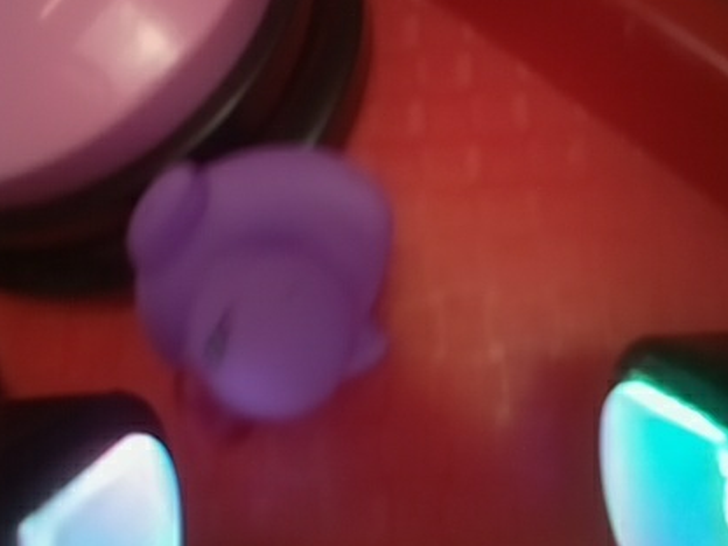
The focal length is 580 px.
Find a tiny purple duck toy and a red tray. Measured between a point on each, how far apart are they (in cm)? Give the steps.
Tiny purple duck toy: at (259, 247), depth ≈ 6.5 cm
Red tray: at (613, 158), depth ≈ 9.3 cm
Offset across the image ≈ 5.2 cm
Depth offset = 9.3 - 6.5 = 2.8 cm
Distance = √(offset across the image² + depth offset²) = √(5.2² + 2.8²) = 5.9 cm
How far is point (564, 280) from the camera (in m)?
0.09
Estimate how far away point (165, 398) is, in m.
0.09
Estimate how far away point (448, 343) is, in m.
0.09
